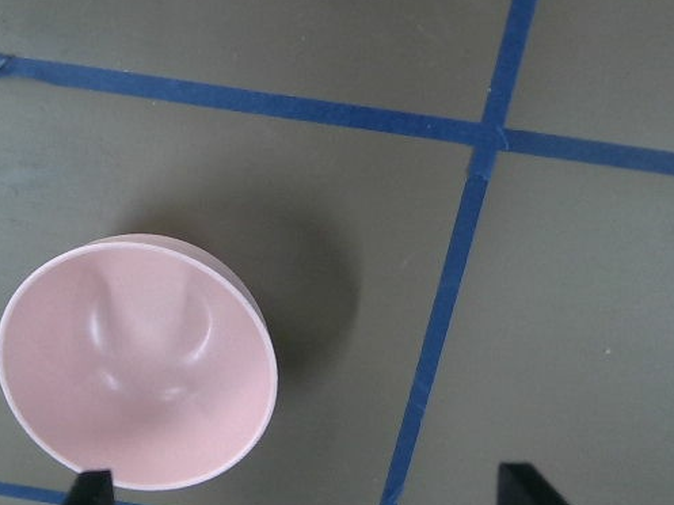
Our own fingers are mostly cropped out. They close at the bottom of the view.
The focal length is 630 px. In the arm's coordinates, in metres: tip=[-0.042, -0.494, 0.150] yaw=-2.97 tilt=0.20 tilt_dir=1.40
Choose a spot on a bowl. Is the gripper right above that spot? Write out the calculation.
Bowl: at (136, 361)
Going straight down, the gripper lands at: (302, 283)
Error right in the picture: about -0.084 m
Error up in the picture: about -0.042 m
Picture right, in the arm's axes = (cos(yaw), sin(yaw)) = (cos(-2.97), sin(-2.97)) = (-0.985, -0.171)
Picture up, in the arm's axes = (-sin(yaw), cos(yaw)) = (0.171, -0.985)
Move = error right * picture right + error up * picture up = -0.084 * (-0.985, -0.171) + (-0.042) * (0.171, -0.985) = (0.076, 0.056) m
Target = tip + move = (-0.042, -0.494) + (0.076, 0.056) = (0.034, -0.438) m
Length of the move = sqrt(0.076^2 + 0.056^2) = 0.094 m
Lined up (within 0.02 m)? 0.094 >= 0.02, so no
